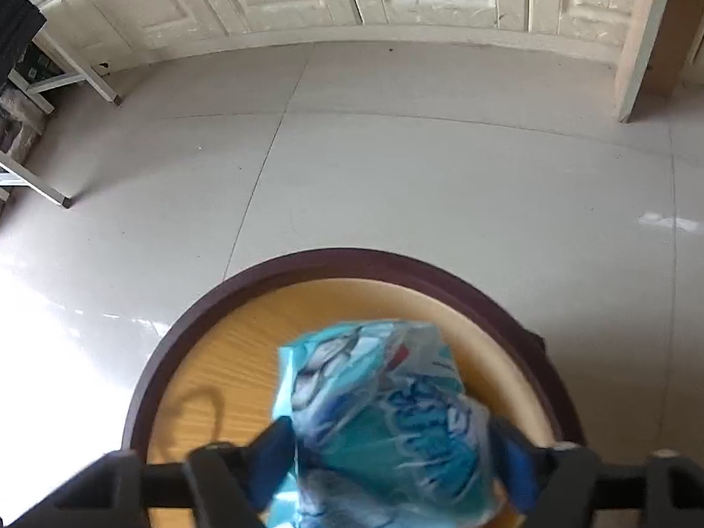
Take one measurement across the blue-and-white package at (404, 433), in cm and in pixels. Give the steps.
Physical size ≈ 5.2 cm
Edges: (297, 445), (486, 424)
Apparent size = √((486 - 297)² + (445 - 424)²) = 190 px
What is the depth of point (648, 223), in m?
0.696
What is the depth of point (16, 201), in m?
1.061
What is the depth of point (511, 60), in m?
0.827
